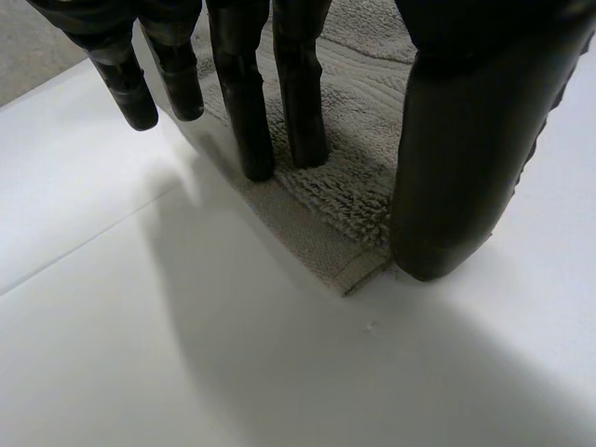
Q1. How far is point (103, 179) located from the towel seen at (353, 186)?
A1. Somewhere around 161 mm.

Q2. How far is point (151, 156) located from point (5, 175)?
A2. Somewhere around 153 mm.

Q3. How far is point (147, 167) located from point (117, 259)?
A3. Somewhere around 69 mm.

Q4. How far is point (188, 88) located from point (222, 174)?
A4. Somewhere around 39 mm.

